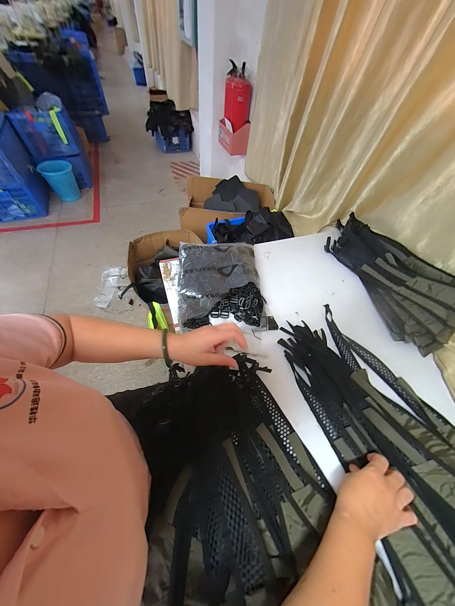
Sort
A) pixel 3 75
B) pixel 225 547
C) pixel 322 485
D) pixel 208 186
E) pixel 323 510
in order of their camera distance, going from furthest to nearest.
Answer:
1. pixel 3 75
2. pixel 208 186
3. pixel 322 485
4. pixel 323 510
5. pixel 225 547

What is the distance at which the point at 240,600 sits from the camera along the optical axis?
0.915 ft

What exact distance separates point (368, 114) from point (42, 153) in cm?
225.8

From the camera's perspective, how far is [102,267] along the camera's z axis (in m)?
1.530

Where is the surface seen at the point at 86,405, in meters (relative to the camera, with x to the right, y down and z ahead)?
(-0.190, 0.138, 0.267)

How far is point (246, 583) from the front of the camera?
28.7 cm

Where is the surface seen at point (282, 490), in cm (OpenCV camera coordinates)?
(10.2, 34.5, 36.7)

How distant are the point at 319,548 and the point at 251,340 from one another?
368 mm

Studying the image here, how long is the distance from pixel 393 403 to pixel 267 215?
1.018 meters

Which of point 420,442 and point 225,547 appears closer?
point 225,547

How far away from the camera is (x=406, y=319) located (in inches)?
23.57

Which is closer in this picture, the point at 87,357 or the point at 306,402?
the point at 87,357

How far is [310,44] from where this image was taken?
86.0 cm

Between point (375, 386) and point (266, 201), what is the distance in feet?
4.235

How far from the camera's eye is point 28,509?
0.159 m

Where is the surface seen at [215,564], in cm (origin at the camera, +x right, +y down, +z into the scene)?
(-1.7, 39.4, 30.0)

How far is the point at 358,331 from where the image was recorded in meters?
0.601

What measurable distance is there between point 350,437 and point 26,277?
2069 millimetres

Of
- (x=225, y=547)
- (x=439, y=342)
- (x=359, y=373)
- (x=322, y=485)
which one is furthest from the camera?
(x=439, y=342)

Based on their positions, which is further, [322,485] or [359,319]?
[359,319]

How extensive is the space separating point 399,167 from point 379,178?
70 mm

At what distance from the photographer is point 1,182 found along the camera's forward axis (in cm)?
144.8

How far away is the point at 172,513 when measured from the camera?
13.80 inches
